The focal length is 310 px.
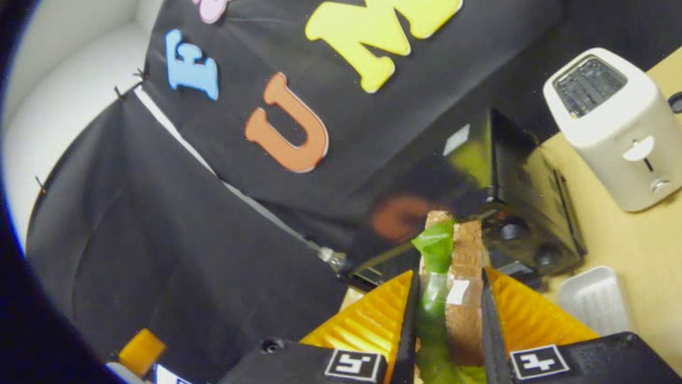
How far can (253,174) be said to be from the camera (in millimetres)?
1155

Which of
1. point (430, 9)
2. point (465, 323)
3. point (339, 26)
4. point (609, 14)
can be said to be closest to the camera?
point (465, 323)

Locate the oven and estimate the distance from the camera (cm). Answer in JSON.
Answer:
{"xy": [503, 198], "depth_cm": 24.6}

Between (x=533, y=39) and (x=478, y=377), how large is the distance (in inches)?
25.12

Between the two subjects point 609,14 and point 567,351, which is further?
point 609,14

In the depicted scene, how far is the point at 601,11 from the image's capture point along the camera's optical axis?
302mm

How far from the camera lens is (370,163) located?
87.6cm

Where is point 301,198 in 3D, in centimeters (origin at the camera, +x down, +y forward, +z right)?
(3.2, 112.6, -15.1)

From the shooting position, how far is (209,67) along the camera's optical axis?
921 mm

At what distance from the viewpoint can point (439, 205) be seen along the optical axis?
0.341m

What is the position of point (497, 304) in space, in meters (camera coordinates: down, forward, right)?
(0.054, 0.101, 0.058)

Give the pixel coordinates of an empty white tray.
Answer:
(594, 298)

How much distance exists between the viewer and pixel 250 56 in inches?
32.53

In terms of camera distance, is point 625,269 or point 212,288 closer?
point 625,269

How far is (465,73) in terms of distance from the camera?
1.866 feet

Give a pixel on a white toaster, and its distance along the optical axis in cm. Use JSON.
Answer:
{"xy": [619, 130], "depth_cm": 17.6}

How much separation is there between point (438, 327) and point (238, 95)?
1018 millimetres

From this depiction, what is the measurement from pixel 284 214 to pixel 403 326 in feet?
3.833

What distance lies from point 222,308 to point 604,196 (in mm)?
1382

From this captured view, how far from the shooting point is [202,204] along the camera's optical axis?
1040mm
